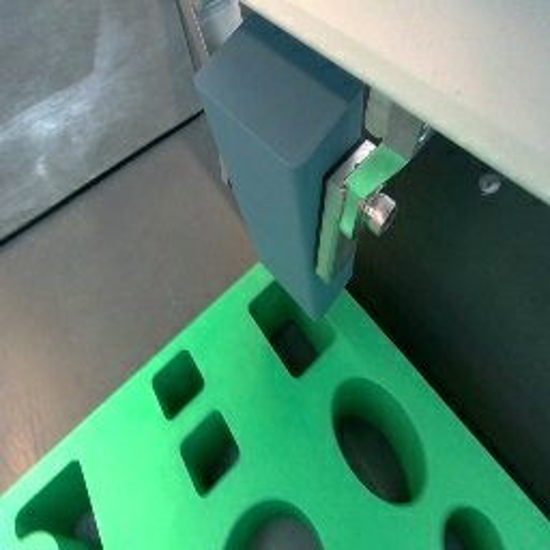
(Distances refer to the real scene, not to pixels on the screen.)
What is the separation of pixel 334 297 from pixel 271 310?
2.70 inches

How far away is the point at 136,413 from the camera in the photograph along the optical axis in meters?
0.200

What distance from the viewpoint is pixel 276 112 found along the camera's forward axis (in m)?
0.105

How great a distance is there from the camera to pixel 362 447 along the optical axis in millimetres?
219

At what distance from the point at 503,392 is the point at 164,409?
0.195 meters

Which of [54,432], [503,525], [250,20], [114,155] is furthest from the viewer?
[114,155]

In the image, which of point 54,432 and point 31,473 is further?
point 54,432

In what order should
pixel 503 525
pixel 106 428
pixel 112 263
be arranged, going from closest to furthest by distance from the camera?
pixel 503 525
pixel 106 428
pixel 112 263

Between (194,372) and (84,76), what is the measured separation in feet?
1.002

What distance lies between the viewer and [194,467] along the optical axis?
203 millimetres

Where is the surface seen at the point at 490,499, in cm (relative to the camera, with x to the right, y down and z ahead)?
(10.4, 7.9, 15.6)

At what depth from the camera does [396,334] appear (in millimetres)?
236

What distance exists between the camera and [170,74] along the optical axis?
0.400 metres

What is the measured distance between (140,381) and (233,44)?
0.160 m

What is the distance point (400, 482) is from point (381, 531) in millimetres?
58

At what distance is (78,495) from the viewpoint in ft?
0.694

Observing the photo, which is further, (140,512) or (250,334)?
(250,334)

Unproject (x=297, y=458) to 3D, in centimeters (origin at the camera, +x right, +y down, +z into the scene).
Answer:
(1.5, 7.3, 17.7)

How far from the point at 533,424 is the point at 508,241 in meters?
0.074

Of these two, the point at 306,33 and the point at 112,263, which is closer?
the point at 306,33

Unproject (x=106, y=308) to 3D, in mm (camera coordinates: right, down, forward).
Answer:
(-147, 23, 302)

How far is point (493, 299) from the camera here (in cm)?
17.3

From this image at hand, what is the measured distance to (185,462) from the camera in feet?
0.616
